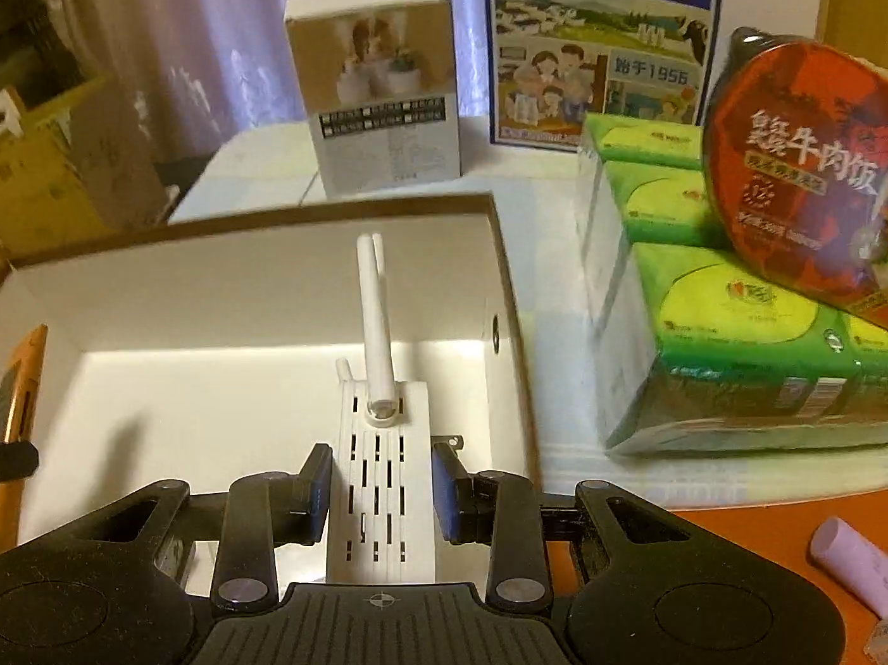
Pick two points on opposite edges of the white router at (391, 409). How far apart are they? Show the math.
Actual size ≈ 2.7 cm
Opposite edges: (340, 409), (428, 409)
Size in the image = 428 − 340 = 88 px
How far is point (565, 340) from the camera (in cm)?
30.6
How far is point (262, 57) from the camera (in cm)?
125.8
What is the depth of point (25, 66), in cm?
108.5
